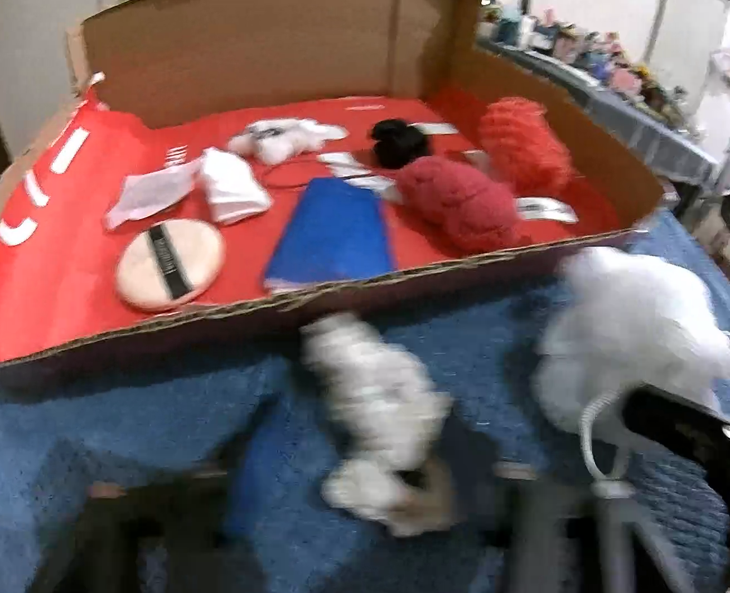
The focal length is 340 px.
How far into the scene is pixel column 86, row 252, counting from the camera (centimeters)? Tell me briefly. Pixel column 86, row 252 lies at roughly 13.7 cm from the camera.
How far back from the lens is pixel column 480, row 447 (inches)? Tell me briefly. Looking through the camera, pixel column 480, row 447 is about 3.3 in away.
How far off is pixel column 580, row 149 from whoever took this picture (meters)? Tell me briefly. Pixel column 580, row 149 sits 0.190 m from the camera.
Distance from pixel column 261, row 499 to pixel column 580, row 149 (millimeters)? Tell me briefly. The estimated distance from pixel column 261, row 499 to pixel column 580, row 149 is 268 mm.
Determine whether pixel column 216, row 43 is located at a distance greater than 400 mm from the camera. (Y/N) N
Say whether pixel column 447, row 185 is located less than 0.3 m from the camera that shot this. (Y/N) Y
